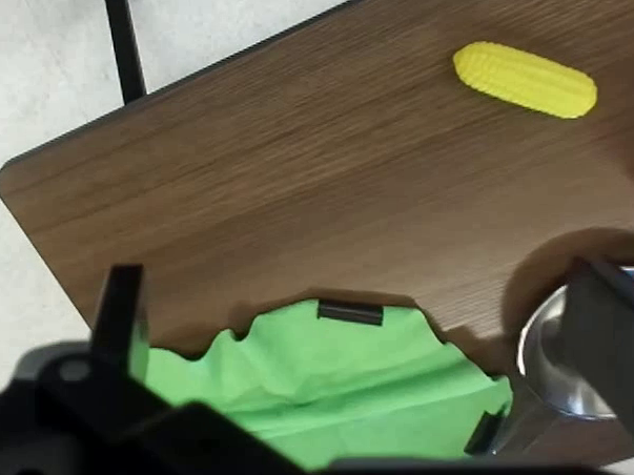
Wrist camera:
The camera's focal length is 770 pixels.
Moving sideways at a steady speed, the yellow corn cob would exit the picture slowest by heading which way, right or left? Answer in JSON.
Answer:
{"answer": "left"}
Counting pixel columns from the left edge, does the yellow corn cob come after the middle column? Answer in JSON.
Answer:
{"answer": "yes"}
